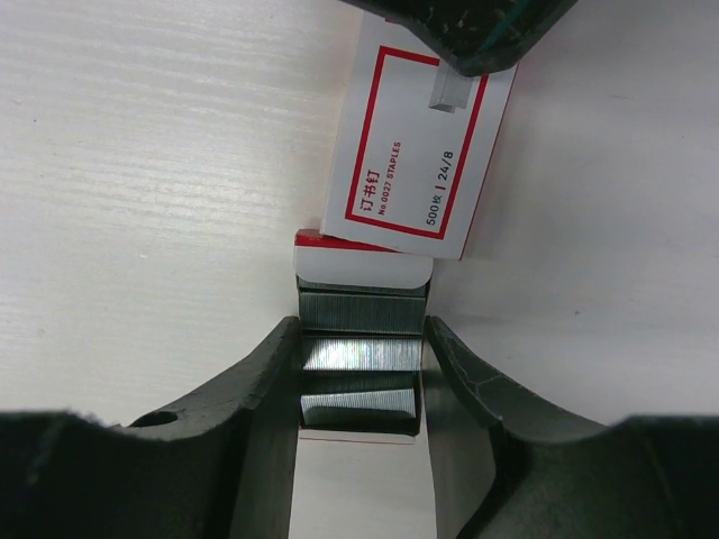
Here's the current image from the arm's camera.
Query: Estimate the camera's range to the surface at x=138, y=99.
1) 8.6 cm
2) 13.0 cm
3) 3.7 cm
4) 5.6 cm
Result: 2)
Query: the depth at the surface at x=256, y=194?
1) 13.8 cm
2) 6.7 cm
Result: 1)
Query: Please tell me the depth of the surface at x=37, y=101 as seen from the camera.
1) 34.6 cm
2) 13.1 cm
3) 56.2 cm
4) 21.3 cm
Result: 2)
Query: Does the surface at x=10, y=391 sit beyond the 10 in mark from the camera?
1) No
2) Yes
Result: 1)
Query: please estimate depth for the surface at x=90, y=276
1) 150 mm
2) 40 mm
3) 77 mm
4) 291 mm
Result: 1)
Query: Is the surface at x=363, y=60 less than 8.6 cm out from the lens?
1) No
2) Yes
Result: 1)
